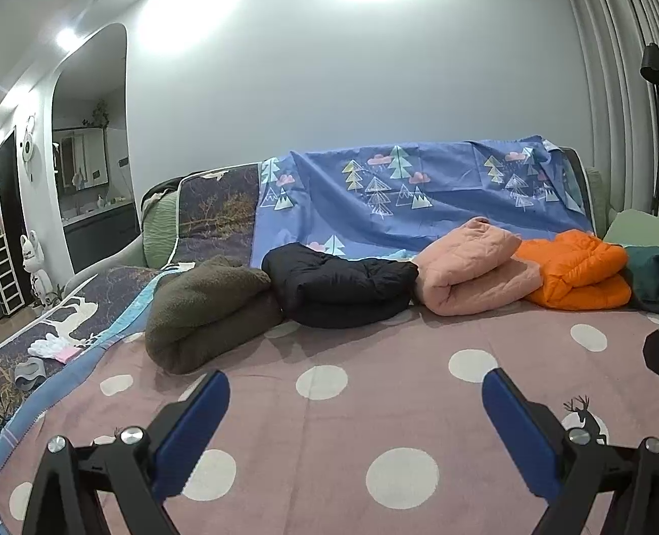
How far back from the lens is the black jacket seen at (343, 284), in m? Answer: Looks like 0.478 metres.
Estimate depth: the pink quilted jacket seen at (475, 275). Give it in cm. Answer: I'd say 48.3 centimetres.
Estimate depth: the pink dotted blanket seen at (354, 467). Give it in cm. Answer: Looks like 25.5 centimetres.
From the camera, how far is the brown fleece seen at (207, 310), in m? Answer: 0.479 metres from the camera.
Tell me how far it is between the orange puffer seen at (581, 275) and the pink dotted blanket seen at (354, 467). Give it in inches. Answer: ~18.8 inches
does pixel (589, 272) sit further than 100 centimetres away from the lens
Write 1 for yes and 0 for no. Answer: 0
